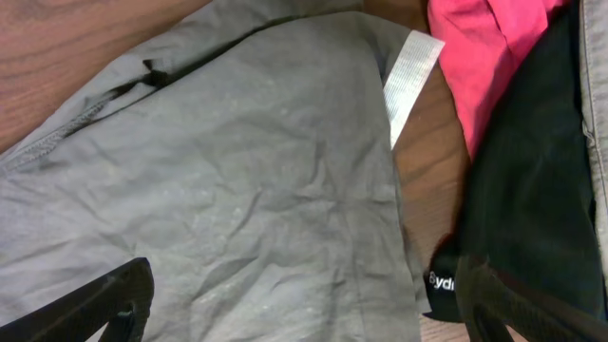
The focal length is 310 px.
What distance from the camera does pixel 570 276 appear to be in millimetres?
240

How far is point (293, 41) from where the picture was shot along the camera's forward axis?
23.7 centimetres

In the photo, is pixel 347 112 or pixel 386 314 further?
pixel 386 314

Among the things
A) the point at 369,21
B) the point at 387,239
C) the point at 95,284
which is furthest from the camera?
the point at 387,239

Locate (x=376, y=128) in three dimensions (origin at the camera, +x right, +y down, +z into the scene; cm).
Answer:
(6.0, -3.3, 24.5)

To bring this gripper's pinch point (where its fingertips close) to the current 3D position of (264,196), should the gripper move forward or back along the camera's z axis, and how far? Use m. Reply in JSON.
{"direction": "forward", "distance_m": 0.160}

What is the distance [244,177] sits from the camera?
0.831 ft

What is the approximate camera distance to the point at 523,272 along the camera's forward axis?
245 mm

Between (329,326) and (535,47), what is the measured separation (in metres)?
0.272

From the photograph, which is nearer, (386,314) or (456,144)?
(456,144)

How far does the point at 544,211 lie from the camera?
0.775 feet

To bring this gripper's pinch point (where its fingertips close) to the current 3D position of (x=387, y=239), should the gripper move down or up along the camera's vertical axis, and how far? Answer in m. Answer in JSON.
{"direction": "down", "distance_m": 0.024}

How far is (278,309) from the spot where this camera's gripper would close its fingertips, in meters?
0.196

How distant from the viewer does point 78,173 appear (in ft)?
0.841

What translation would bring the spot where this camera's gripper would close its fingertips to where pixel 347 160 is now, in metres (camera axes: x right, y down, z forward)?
(0.037, -0.043, 0.154)

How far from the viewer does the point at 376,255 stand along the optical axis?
25.9 centimetres

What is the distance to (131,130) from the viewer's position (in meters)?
0.250

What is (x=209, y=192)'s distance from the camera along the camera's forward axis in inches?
10.08

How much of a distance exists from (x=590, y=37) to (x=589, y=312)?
20.6 cm

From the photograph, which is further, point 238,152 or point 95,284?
point 238,152

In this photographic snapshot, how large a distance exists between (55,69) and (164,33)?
9.4cm

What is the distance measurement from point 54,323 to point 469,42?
0.888ft

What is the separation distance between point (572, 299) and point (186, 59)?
1.176 ft

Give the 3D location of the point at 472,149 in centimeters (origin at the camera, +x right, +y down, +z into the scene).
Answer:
(13.5, -1.6, 24.1)

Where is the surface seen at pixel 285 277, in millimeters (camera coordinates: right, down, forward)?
(-14, 93, 265)

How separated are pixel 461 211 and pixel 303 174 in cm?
13.3

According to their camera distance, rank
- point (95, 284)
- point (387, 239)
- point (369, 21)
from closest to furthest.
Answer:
point (95, 284) < point (369, 21) < point (387, 239)
